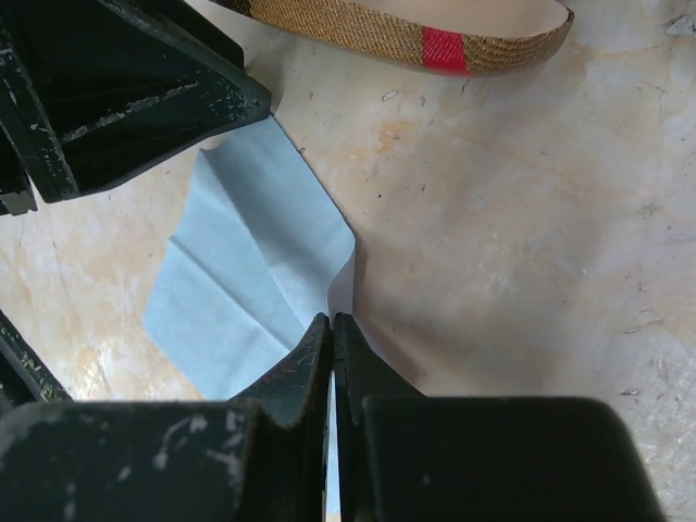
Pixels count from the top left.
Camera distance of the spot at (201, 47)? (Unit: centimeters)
13.5 centimeters

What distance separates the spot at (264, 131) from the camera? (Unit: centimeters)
18.2 centimeters

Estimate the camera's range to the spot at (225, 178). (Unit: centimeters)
19.1 centimeters

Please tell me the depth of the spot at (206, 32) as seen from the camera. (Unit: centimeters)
16.3 centimeters

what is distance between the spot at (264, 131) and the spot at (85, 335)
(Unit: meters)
0.163 meters

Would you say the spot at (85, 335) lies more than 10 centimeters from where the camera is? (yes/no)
yes

